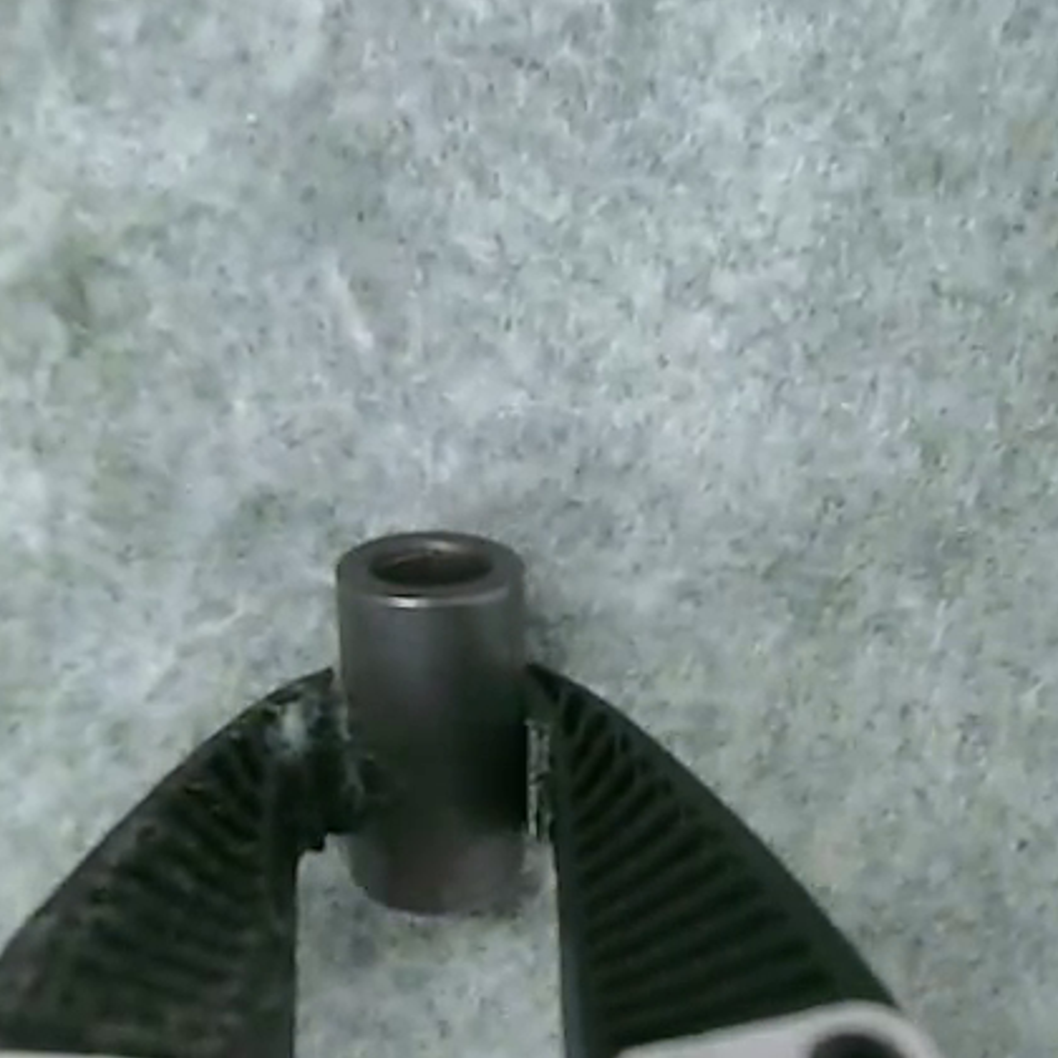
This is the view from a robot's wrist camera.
Report the longest visible dimension of the dark sleeve at pixel (432, 691).
~4 cm

please estimate depth for the dark sleeve at pixel (432, 691)
~11 cm

will need to grip the dark sleeve at pixel (432, 691), how wide is it
~2 cm

